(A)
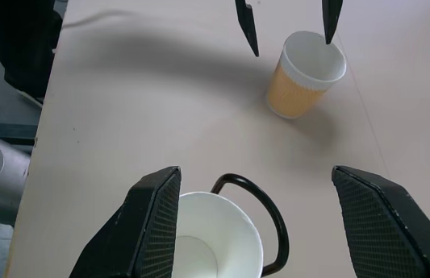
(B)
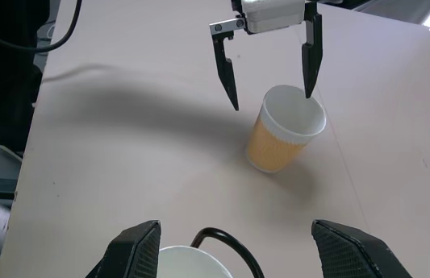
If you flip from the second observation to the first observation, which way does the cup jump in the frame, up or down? up
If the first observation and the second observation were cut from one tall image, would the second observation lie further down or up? up
